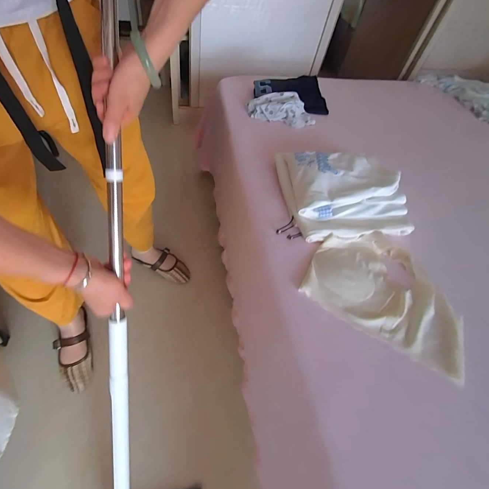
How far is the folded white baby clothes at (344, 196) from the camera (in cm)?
63.4
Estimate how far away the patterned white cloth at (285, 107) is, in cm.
91.9
